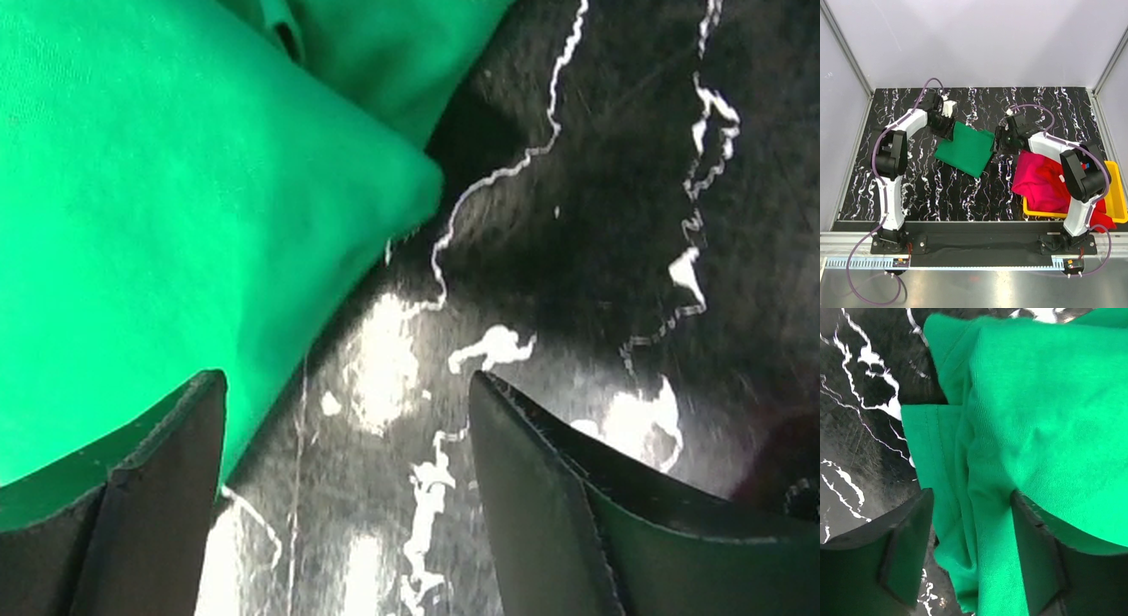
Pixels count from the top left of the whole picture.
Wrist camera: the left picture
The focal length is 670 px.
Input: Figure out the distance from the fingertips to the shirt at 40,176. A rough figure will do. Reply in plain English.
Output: I estimate 10 cm.
